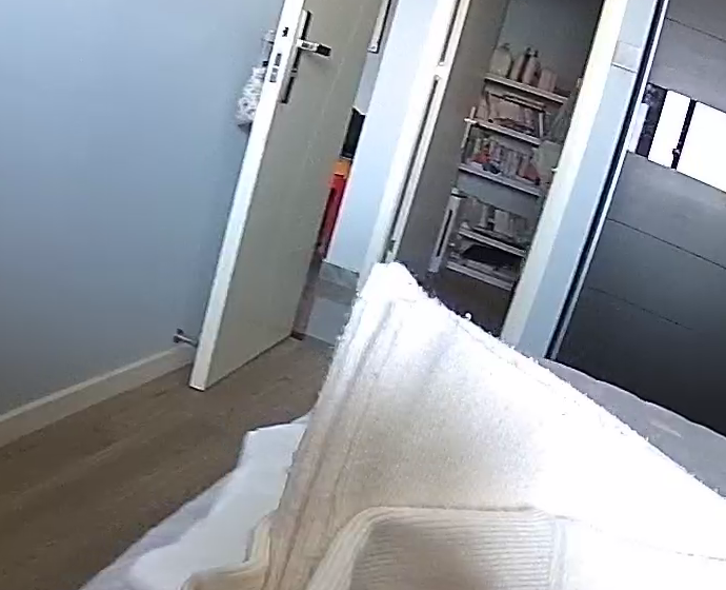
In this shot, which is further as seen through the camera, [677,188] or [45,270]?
[677,188]

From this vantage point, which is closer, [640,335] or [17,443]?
[17,443]

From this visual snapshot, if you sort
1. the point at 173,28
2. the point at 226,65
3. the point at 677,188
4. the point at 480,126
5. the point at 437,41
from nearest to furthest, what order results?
the point at 173,28 < the point at 226,65 < the point at 677,188 < the point at 437,41 < the point at 480,126

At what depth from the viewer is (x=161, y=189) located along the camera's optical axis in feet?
6.039

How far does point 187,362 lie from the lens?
7.453 feet

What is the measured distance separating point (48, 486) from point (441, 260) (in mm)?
3918

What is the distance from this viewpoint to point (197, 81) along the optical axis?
5.944 feet

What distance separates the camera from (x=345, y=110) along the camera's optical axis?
103.43 inches

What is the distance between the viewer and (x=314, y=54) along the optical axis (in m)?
2.124

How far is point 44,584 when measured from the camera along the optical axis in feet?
3.950

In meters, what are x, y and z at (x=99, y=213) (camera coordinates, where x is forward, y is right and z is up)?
(1.640, -0.564, 0.190)

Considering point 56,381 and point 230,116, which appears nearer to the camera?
point 56,381

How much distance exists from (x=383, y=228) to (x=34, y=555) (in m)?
2.844

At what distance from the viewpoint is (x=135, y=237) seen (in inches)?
71.05

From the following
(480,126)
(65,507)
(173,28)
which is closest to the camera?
(65,507)

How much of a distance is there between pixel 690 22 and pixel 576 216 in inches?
31.67

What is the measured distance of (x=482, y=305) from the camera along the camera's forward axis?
458.7cm

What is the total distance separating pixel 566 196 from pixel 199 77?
129.5 cm

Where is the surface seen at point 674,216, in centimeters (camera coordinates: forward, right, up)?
(249.9, 104.7, 29.4)

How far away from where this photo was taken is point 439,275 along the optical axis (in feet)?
16.325

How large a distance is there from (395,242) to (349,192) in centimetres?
34.4

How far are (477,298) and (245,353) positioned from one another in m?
2.509

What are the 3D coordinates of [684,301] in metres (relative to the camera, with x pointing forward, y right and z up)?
(2.516, 1.089, 0.013)
